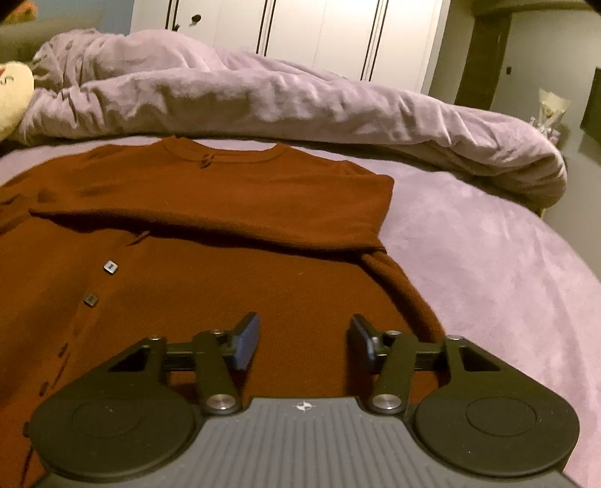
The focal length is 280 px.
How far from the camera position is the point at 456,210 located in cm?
35.8

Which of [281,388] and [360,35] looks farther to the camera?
[360,35]

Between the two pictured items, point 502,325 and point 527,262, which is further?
point 527,262

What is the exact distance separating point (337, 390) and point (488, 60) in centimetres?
382.5

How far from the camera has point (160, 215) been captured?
20.6 centimetres

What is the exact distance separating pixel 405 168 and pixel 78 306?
0.504 metres

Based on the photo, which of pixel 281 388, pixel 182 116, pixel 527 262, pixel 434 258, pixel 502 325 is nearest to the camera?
pixel 281 388

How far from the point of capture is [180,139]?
1.235 feet

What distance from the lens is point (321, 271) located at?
20.6 cm

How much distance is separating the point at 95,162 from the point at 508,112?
3.127 m

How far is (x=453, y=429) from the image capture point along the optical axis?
0.043 m

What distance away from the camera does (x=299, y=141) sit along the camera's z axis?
49.2 centimetres

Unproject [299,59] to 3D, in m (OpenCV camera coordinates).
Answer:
(-0.033, -1.424, 1.698)

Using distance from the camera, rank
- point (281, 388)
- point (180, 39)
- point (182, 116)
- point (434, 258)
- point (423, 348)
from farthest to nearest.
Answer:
point (180, 39) → point (182, 116) → point (434, 258) → point (281, 388) → point (423, 348)

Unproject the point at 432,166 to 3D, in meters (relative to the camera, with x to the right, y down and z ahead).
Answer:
(0.263, -0.180, 0.515)

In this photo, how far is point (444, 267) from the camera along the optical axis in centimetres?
24.2

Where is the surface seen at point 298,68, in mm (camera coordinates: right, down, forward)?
(-20, -665, 847)

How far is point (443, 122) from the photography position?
1.472 ft

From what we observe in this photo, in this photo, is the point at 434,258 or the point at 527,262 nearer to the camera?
the point at 434,258

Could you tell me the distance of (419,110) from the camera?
1.473 ft

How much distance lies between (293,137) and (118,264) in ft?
1.285

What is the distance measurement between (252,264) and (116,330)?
10.7 cm

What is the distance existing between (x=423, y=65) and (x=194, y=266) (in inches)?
88.55
